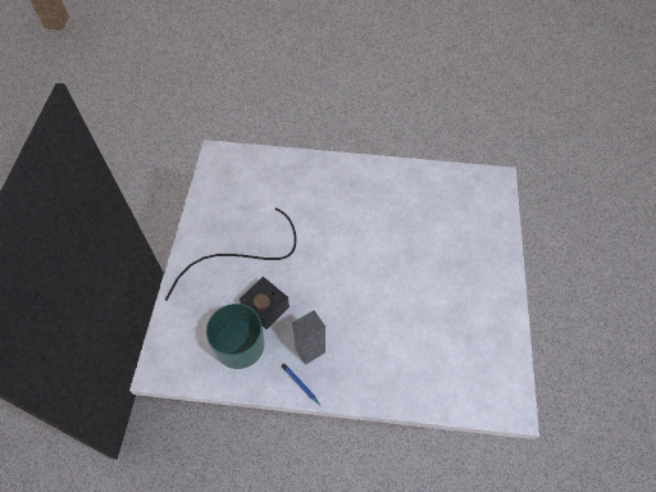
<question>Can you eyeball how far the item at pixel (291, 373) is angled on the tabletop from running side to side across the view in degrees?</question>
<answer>roughly 47°</answer>
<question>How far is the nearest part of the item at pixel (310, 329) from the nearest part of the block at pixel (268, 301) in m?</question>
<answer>roughly 0.069 meters</answer>
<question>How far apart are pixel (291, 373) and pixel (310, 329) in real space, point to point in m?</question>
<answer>roughly 0.133 meters</answer>
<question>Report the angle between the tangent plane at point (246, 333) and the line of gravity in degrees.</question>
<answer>roughly 90°</answer>
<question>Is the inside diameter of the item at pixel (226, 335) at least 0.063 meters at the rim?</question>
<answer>yes</answer>
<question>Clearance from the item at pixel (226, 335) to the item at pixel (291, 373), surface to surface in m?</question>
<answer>roughly 0.045 meters</answer>
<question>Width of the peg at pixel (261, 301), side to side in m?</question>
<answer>roughly 0.030 meters</answer>
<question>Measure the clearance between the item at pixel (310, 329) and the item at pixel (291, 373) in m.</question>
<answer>roughly 0.026 meters</answer>
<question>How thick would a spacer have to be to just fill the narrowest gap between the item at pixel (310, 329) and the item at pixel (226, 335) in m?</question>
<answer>roughly 0.058 meters</answer>
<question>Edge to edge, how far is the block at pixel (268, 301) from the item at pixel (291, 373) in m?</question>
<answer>roughly 0.078 meters</answer>
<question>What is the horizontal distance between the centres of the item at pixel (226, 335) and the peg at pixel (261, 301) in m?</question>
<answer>roughly 0.077 meters</answer>
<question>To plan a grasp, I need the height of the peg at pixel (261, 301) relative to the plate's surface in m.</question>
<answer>roughly 0.011 meters</answer>
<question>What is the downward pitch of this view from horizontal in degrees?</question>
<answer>roughly 59°</answer>
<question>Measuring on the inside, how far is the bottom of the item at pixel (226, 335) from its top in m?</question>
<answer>roughly 0.072 meters</answer>
